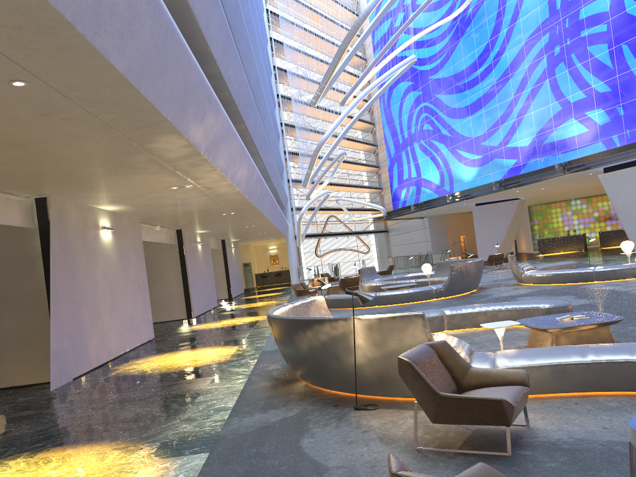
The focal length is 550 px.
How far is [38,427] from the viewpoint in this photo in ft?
22.8

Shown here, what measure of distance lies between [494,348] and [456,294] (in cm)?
854

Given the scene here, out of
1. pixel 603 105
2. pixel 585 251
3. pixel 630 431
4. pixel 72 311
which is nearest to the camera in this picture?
pixel 630 431

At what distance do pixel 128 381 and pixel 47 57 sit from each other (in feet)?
20.9

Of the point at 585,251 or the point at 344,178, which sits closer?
the point at 585,251

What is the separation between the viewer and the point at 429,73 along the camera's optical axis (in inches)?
1540

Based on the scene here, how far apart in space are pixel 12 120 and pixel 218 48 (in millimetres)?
6435

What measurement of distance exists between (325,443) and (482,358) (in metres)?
1.92

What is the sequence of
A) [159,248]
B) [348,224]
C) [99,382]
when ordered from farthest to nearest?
[348,224], [159,248], [99,382]

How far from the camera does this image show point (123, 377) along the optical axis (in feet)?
32.3

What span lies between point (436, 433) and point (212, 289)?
2162 centimetres

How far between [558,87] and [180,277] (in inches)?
826

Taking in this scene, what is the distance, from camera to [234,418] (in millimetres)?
6170

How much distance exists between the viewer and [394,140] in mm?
45413

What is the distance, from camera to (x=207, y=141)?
27.4 ft

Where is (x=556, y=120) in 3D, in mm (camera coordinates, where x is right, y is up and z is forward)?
(12252, 7022, 28315)

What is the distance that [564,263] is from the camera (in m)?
19.7

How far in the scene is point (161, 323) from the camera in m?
20.6

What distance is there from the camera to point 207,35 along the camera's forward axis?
10280 mm

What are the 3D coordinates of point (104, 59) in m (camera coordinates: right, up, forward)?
(-1.70, 1.58, 4.39)

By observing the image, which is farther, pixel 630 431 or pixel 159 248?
pixel 159 248

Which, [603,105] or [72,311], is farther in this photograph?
[603,105]

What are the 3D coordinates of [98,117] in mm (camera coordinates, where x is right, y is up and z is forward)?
(-2347, 1492, 5884)
